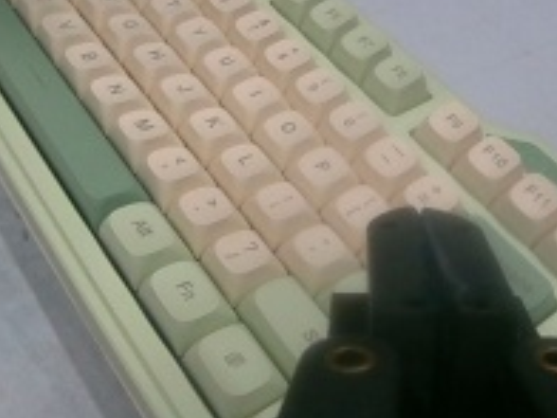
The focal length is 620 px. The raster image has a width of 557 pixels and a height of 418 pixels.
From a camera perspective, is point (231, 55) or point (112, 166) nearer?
point (112, 166)

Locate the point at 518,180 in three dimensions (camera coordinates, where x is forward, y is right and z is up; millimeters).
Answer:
(188, 76, 9)

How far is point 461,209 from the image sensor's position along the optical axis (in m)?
0.182

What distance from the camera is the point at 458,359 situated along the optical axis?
0.242 feet

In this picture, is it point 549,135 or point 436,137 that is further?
point 549,135

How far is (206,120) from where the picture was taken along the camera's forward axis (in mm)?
202

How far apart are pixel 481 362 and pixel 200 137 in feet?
0.456

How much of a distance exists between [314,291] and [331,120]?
6.2cm

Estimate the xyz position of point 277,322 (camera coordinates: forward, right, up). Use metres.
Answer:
(0.157, 0.000, -0.029)

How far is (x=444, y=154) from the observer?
0.645ft

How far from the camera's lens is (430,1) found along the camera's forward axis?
0.320 metres

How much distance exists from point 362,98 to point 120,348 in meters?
0.115

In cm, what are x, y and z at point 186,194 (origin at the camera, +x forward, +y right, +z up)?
(18.1, -2.5, 0.4)

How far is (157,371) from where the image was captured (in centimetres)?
15.5

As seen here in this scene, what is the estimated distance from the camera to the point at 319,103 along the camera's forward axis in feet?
0.673

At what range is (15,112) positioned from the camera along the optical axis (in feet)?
0.699

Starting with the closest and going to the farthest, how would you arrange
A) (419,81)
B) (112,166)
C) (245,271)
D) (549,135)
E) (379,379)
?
(379,379), (245,271), (112,166), (419,81), (549,135)

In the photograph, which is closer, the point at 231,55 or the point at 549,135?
the point at 231,55

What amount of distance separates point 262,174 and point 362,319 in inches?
4.22

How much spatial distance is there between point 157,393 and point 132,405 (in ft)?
0.075

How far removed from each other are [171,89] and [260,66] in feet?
0.108

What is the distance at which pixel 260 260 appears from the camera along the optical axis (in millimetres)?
168

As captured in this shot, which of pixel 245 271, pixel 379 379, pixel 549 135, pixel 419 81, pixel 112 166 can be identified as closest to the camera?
pixel 379 379
